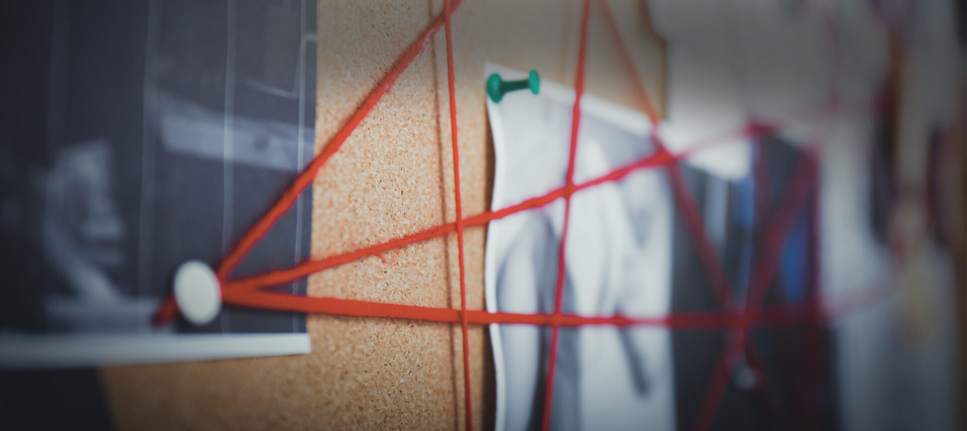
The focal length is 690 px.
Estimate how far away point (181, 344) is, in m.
0.10
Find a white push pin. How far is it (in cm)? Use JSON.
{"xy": [197, 292], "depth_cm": 10.5}
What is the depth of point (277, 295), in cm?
11.7
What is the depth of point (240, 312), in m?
0.11
